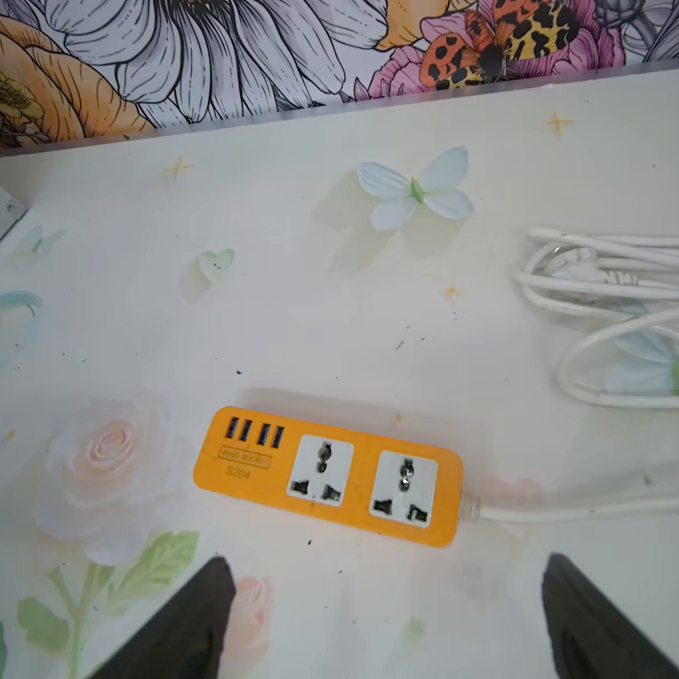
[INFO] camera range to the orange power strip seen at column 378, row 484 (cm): 21.6
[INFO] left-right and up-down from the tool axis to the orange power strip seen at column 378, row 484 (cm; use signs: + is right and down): -0.5, 7.0
